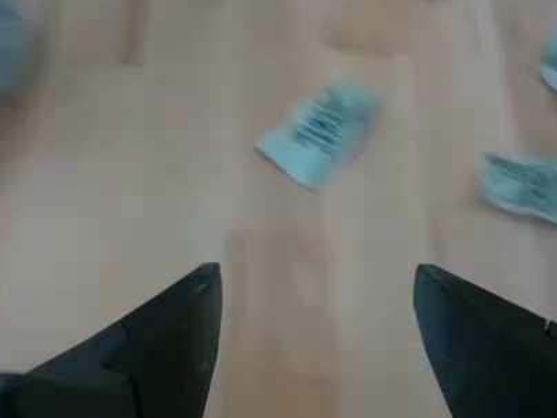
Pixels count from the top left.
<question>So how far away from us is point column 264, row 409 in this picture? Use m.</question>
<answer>~0.166 meters</answer>
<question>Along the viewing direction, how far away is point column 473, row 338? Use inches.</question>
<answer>~3.1 inches</answer>
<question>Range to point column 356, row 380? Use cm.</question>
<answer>~17.0 centimeters</answer>
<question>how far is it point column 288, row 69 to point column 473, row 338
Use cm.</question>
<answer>~16.2 centimeters</answer>
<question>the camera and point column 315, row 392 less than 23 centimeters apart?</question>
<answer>Yes</answer>
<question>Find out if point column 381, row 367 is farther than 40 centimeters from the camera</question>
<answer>No</answer>
